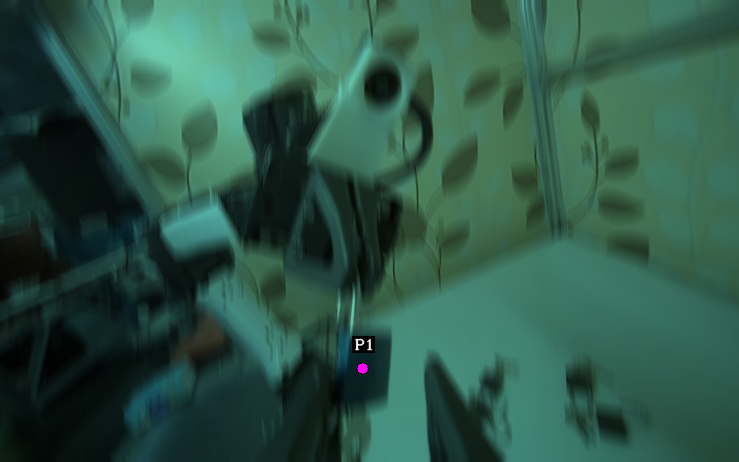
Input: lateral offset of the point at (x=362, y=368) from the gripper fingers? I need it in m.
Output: 0.005 metres left, roughly.
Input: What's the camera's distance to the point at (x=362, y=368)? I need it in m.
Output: Approximately 0.092 metres.
